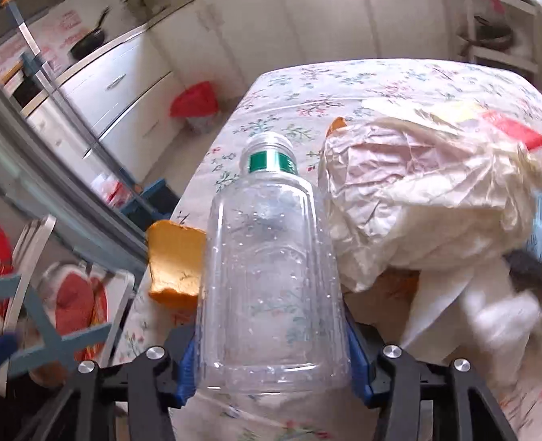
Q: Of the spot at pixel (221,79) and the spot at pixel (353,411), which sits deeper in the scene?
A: spot at pixel (221,79)
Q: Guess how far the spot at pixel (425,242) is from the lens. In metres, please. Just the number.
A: 0.088
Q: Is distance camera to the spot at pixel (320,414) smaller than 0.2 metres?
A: yes
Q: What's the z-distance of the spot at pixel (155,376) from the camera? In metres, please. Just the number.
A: 0.060
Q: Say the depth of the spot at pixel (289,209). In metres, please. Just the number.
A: 0.101
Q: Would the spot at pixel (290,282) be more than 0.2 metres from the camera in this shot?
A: no
